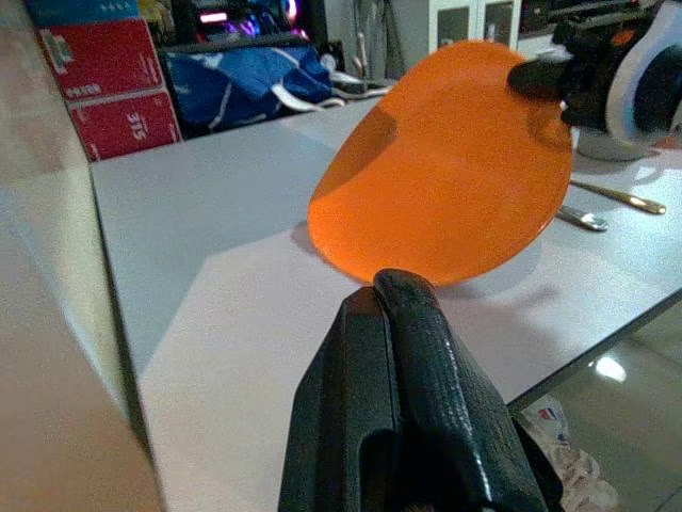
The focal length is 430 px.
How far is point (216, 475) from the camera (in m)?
0.216
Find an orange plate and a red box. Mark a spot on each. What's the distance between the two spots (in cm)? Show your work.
Orange plate: at (472, 210), depth ~ 33.5 cm
Red box: at (129, 123), depth ~ 72.8 cm
Gap across the image ~ 49.9 cm
Depth gap = 72.8 - 33.5 = 39.3 cm
Distance = sqrt(gap across the image**2 + depth gap**2) = sqrt(49.9**2 + 39.3**2) = 63.5 cm
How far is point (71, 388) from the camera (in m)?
0.223
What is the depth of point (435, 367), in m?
0.064
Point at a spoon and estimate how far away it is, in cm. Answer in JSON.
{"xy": [647, 205], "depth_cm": 41.8}
